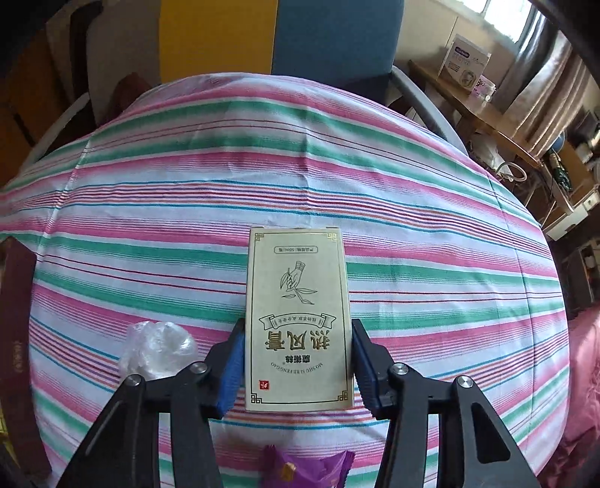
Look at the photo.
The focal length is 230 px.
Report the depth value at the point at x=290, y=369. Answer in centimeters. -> 10 centimeters
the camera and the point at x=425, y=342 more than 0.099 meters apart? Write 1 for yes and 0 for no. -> 1
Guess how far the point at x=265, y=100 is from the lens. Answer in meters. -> 0.21 meters
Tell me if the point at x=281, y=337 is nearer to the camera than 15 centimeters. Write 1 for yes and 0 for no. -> 1
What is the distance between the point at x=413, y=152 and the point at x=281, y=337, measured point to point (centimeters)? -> 30 centimeters
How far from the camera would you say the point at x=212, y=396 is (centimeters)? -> 6 centimeters
